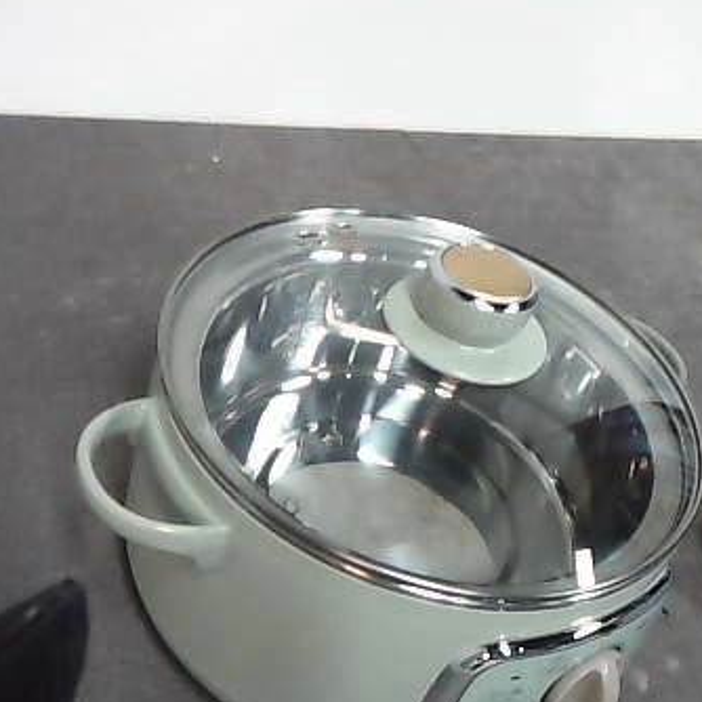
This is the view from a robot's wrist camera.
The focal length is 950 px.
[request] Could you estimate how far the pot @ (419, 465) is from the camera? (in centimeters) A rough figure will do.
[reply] 54
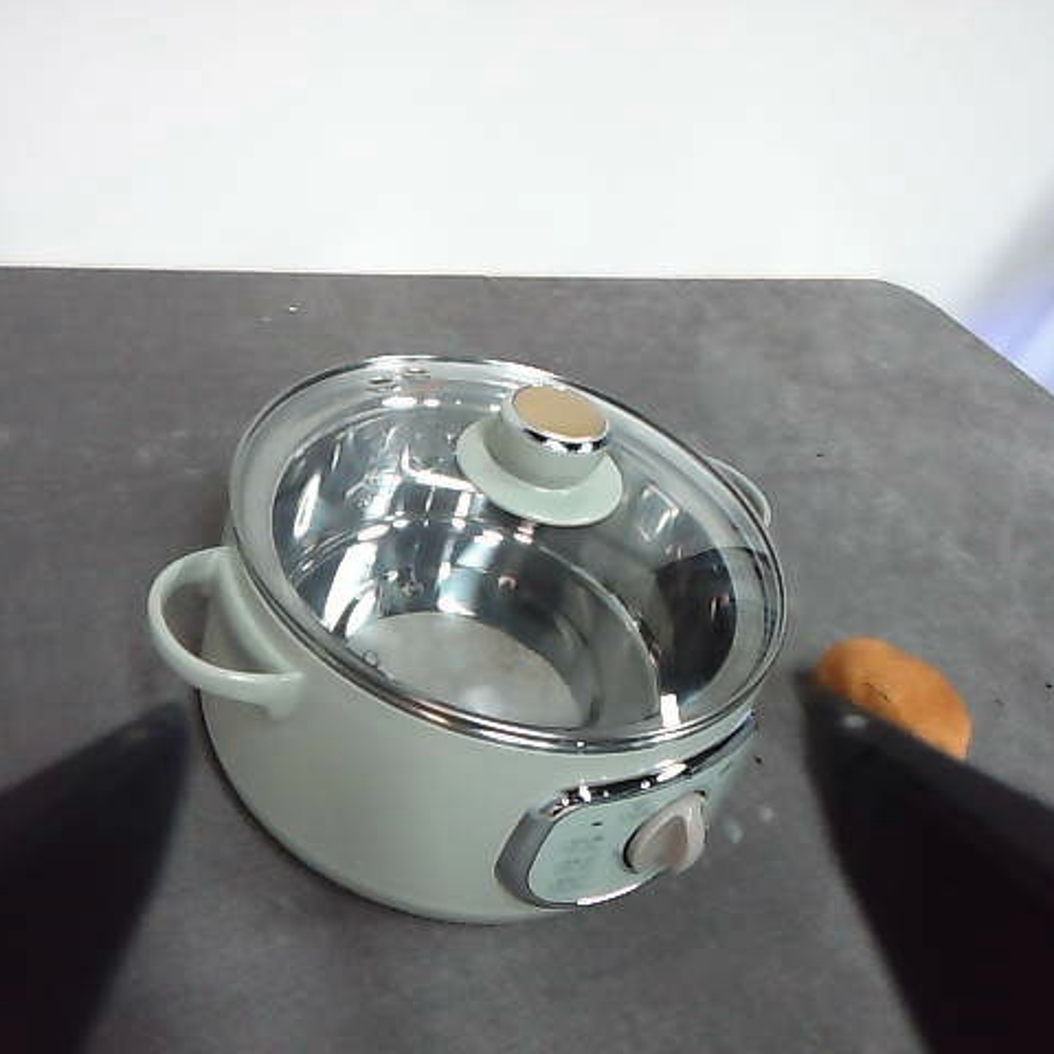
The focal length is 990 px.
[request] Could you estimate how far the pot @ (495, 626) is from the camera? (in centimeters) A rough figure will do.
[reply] 55
